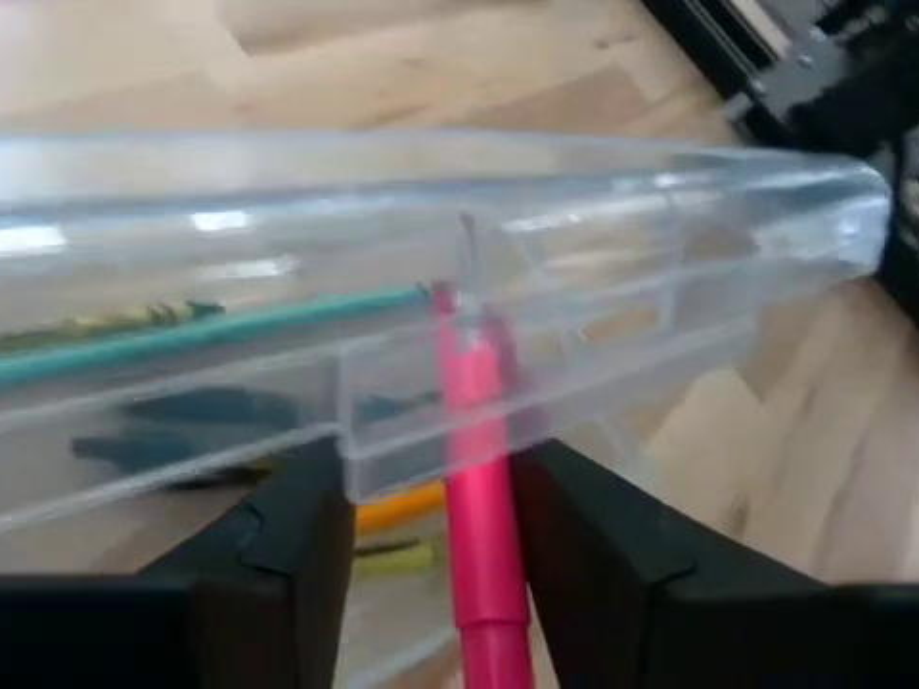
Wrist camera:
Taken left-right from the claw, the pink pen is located 3 mm to the right.
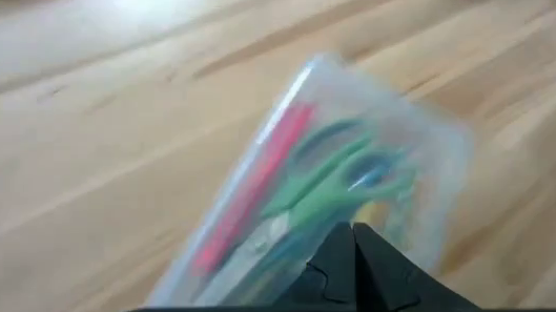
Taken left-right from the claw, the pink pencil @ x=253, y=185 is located 59 mm to the left.
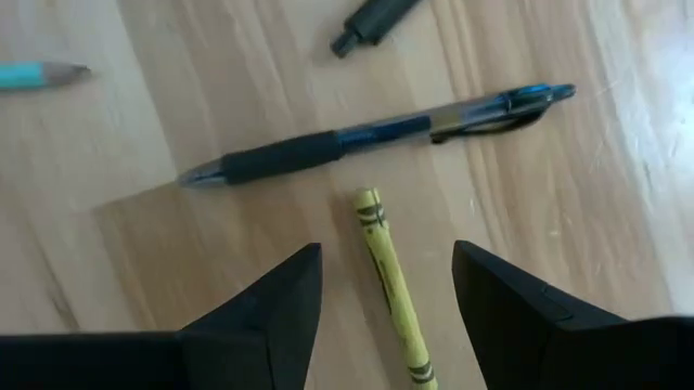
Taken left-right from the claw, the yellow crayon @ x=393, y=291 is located 3 mm to the right.
